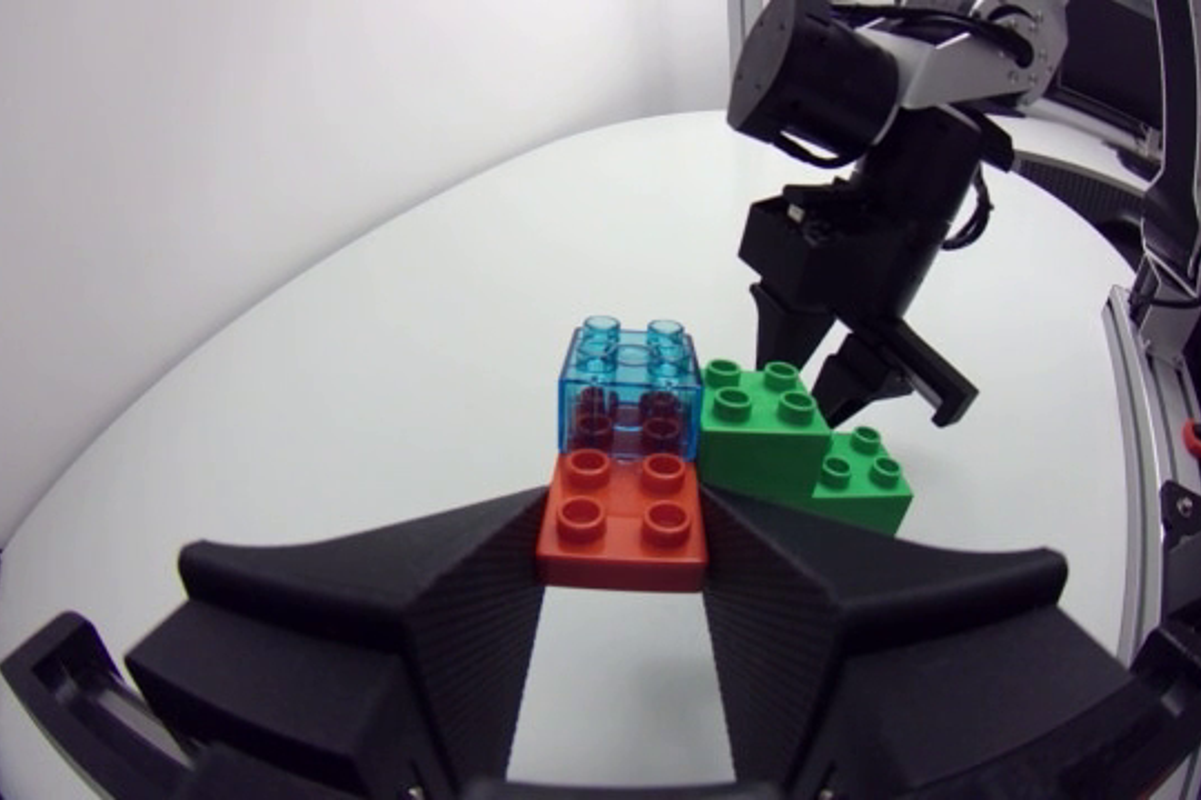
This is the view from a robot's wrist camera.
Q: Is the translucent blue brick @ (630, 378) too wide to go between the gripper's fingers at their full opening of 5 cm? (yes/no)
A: No.
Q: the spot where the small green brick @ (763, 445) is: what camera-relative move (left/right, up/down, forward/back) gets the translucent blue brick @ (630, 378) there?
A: 3.0 cm to the right / 1.5 cm down / 0.0 cm back.
